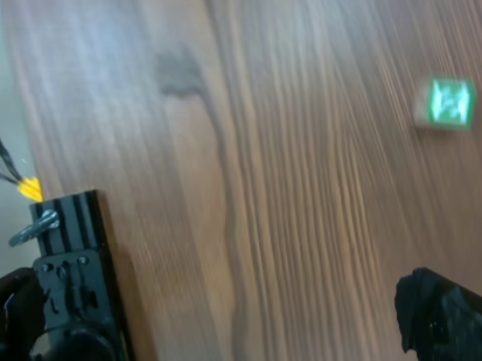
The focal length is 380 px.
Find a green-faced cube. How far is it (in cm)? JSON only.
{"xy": [452, 96], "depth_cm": 27.2}
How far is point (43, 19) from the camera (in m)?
0.363
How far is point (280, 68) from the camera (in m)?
0.324
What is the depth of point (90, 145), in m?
0.358
